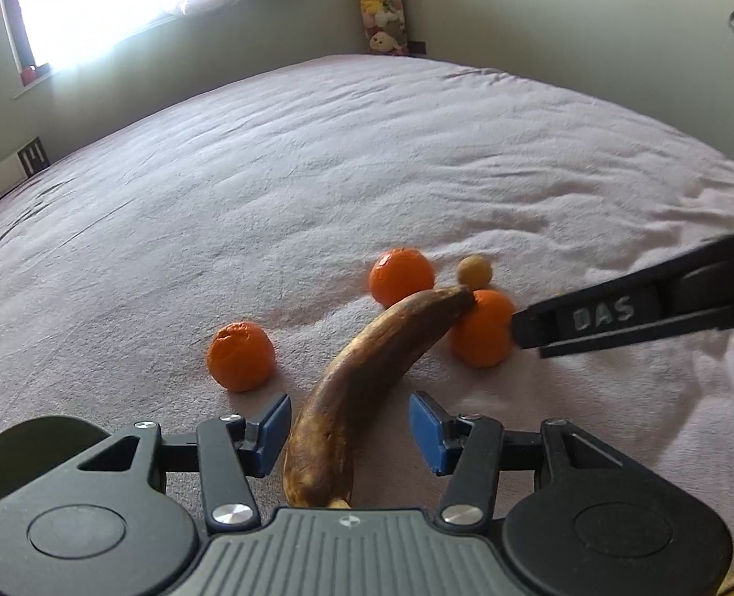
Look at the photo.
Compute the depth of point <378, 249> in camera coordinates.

33 cm from the camera.

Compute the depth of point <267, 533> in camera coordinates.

5 cm from the camera.

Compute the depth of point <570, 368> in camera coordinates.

22 cm from the camera.

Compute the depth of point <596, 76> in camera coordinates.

123 cm from the camera.

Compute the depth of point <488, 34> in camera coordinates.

159 cm from the camera.

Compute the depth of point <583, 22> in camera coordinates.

112 cm from the camera.

